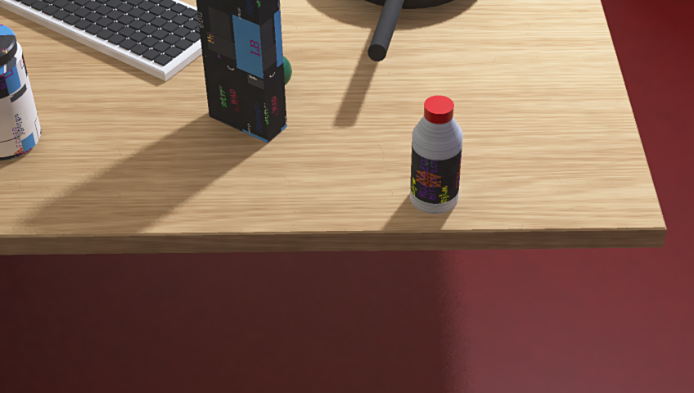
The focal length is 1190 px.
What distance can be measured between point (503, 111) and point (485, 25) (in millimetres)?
174

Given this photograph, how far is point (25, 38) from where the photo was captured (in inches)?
59.19

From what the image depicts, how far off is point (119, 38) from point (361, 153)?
1.175 ft

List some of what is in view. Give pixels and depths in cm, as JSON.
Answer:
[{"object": "bottle", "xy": [436, 158], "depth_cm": 120.7}]

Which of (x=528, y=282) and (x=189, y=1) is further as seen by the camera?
(x=528, y=282)

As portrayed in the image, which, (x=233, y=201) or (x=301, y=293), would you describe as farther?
(x=301, y=293)

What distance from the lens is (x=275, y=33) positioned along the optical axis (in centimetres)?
127.0

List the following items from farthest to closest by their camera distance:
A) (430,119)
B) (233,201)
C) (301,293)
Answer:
(301,293) > (233,201) > (430,119)

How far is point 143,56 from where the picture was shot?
1.446 m

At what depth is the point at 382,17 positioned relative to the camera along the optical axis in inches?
56.05

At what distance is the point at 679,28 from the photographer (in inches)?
110.35

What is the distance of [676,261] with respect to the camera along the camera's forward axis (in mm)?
2246

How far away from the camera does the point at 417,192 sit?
125.0 cm

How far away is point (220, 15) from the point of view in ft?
4.152

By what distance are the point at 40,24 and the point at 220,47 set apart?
1.127 feet

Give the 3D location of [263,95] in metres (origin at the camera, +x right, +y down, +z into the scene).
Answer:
(-0.092, -0.110, 1.301)

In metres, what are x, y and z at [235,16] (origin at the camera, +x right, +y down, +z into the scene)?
(-0.117, -0.189, 1.252)

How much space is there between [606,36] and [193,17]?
0.520 m
